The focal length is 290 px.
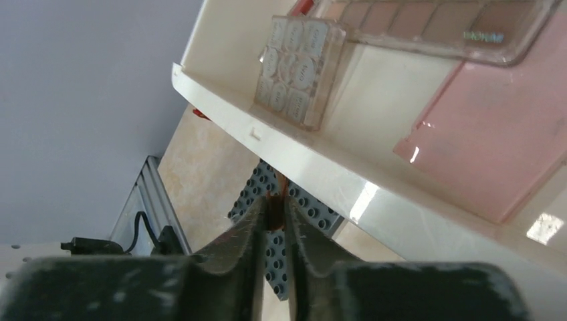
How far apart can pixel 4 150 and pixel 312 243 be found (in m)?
0.618

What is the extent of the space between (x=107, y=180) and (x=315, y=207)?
51.7 cm

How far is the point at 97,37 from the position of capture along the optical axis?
0.469m

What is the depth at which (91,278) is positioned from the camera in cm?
3.2

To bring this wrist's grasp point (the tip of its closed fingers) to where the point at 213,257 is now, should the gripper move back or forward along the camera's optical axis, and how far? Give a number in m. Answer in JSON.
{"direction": "back", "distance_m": 0.075}

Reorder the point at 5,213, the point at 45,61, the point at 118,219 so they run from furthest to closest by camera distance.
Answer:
the point at 118,219, the point at 5,213, the point at 45,61

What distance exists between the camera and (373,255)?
229 millimetres

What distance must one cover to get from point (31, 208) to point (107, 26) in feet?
1.231

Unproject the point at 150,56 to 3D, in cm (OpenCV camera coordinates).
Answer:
(-24.3, -19.4, 52.5)

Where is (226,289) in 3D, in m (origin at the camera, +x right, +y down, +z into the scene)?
(-0.009, 0.020, 0.045)

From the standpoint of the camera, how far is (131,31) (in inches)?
19.27

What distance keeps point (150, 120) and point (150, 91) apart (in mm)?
61

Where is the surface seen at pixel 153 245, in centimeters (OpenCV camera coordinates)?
(-22.0, 14.0, 48.5)

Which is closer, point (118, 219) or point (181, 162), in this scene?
point (181, 162)

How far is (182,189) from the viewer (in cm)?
47.9

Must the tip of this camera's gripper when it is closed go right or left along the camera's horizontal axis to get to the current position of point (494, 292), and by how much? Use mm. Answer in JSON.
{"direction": "right", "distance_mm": 28}

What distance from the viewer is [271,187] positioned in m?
0.313

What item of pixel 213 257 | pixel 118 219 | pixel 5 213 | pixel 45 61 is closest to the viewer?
pixel 213 257

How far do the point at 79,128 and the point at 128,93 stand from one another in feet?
0.345

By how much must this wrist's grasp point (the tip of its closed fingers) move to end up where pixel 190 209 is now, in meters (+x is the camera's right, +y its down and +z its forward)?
(-0.141, 0.053, 0.298)

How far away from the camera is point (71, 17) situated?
1.442ft

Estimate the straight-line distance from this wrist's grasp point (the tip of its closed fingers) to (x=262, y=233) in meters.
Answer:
0.040

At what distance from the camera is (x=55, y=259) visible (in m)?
0.034

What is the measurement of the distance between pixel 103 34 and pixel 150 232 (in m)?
0.335

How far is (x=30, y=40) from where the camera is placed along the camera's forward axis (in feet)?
1.404

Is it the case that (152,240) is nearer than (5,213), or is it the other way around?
(152,240)

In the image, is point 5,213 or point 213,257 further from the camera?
point 5,213
